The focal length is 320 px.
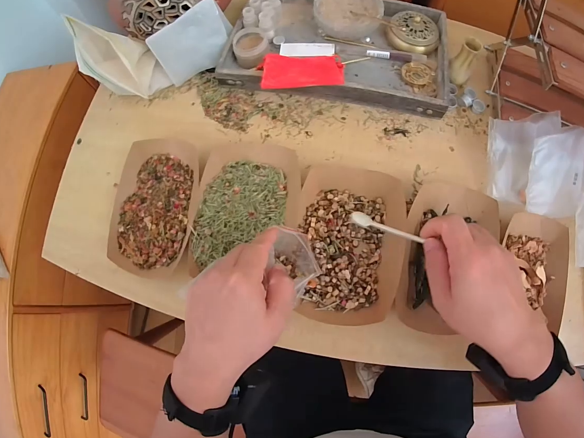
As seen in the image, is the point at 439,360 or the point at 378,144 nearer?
the point at 439,360

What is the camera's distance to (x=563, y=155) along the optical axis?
0.302m

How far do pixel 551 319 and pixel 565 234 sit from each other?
0.373 ft

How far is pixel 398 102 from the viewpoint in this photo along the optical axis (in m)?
0.368

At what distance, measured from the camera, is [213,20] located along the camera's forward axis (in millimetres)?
363

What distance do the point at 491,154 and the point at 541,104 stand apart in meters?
0.136

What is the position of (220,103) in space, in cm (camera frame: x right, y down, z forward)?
(-10.2, -15.7, 41.8)

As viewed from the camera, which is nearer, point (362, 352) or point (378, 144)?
point (362, 352)

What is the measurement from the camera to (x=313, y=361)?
0.602 m

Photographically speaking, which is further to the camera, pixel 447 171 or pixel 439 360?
pixel 447 171

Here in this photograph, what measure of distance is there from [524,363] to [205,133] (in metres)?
0.441

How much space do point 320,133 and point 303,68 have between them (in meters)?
0.086

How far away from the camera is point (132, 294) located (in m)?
0.373

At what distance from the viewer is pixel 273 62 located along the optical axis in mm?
370

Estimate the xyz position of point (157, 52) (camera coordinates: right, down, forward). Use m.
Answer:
(-0.192, -0.221, 0.372)

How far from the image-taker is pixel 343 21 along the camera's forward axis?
0.367 metres

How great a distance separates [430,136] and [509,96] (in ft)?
0.465

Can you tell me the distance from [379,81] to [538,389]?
0.413 m

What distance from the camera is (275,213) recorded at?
1.221 feet

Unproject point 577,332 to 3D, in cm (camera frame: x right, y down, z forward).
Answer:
(40.1, 17.8, 30.4)

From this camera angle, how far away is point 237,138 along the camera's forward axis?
40.8 cm
